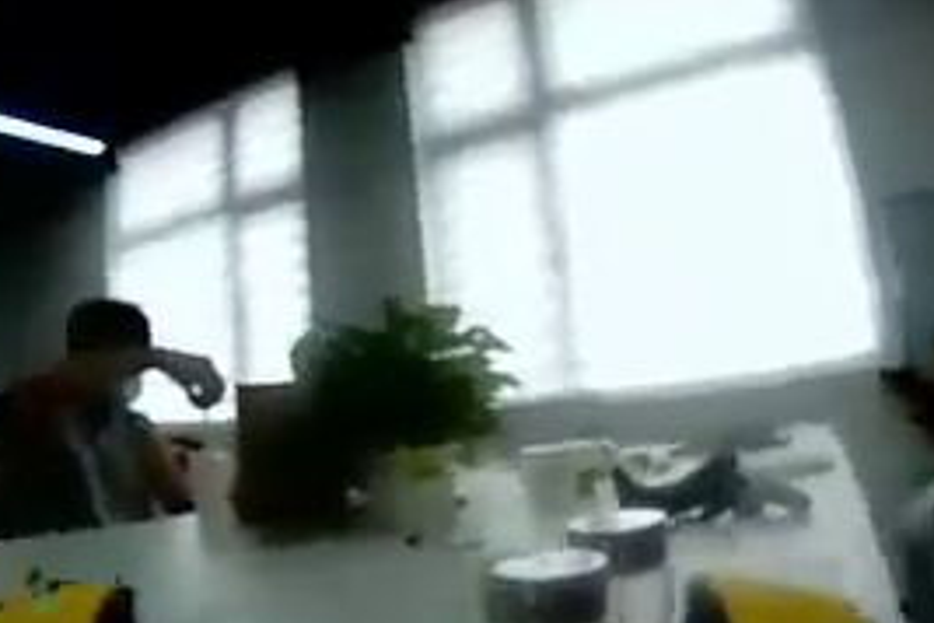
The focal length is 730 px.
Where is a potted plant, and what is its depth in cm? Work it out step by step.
Position in the image: (400, 390)
Edges: (333, 451), (512, 379)
Apparent size = √((512 − 333)² + (451 − 379)²) = 193 px
True size ≈ 31.5 cm
Distance = focal length × true size / apparent size = 730 × 31.5 / 193 = 119.1 cm
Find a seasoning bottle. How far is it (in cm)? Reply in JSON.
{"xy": [547, 600], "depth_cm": 26.9}
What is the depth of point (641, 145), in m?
2.692
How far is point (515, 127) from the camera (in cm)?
301.3
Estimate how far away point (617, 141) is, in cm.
274.7
